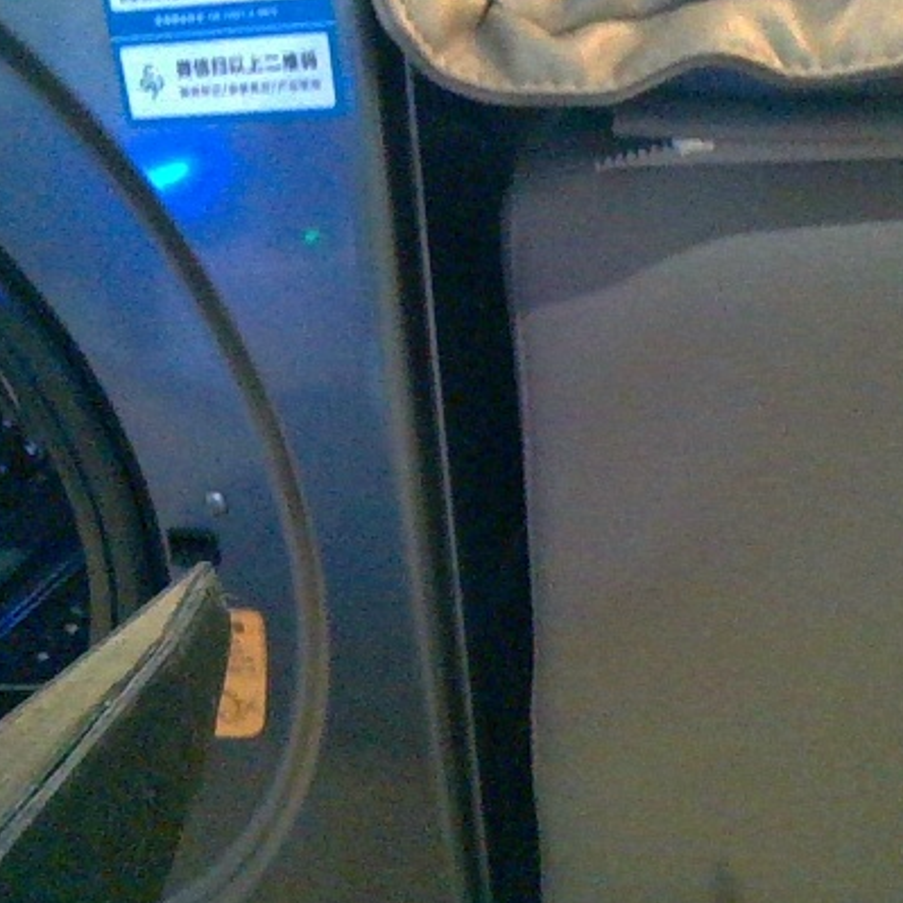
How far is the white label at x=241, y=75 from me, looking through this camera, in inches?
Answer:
9.9
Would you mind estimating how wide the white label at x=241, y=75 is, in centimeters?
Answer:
2.0
